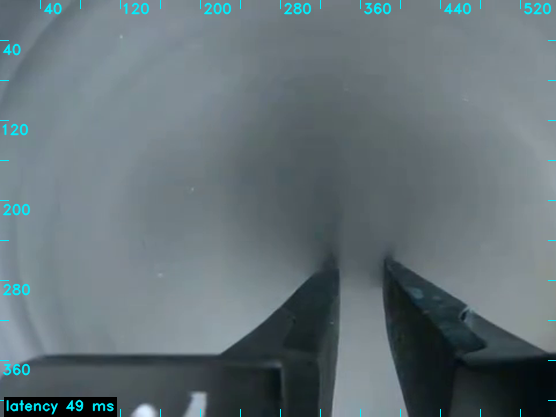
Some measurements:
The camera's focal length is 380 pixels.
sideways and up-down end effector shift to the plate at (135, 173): left 6.1 cm; up 3.0 cm
